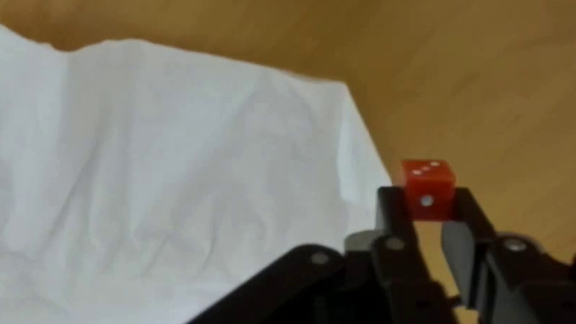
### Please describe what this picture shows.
A black gripper holds a red-orange die with white dots above a brown surface partly covered by a white cloth.

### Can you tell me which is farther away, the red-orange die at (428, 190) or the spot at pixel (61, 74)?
the spot at pixel (61, 74)

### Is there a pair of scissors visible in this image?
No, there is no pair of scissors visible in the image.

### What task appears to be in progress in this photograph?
Gripping and moving a die

